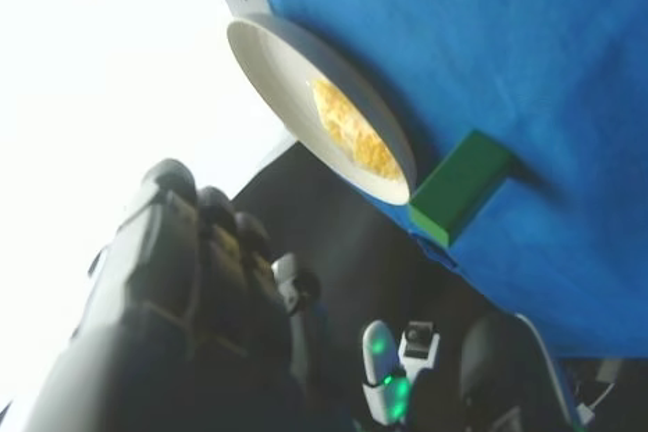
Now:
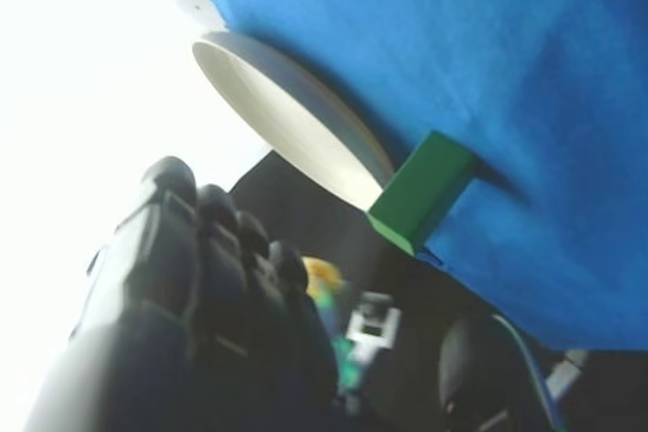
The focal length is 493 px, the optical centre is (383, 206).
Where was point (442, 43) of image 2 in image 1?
[502, 45]
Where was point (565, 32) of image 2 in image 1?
[627, 41]
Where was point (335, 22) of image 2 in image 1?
[393, 19]
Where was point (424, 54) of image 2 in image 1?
[481, 55]
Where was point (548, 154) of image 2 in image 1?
[590, 157]
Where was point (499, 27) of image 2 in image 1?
[563, 32]
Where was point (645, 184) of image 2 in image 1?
out of view
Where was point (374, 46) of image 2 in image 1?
[430, 44]
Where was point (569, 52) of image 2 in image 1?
[628, 59]
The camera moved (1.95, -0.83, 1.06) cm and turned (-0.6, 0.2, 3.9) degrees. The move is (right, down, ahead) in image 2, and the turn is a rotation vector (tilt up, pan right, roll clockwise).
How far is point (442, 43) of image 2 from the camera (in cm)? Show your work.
Match in image 1: (502, 45)
Lens distortion: small
Without the rotation = (502, 45) rotated by (0.6, -0.2, -3.9) degrees = (489, 32)
Shift in x = 489 - 442 = 47 px
Pixels from centre = 489 - 383 = 106 px
Depth = (focal length · move right - pixels from centre · move ahead) / shift = (493 · 1.95 - 106 · 1.06) / 47 = (961.35 - 112.36) / 47 = 848.99 / 47 = 18.1 cm
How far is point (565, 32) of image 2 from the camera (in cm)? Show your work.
Match in image 1: (627, 41)
Lens distortion: too large to triangulate
Depth ≈ 13.3 cm
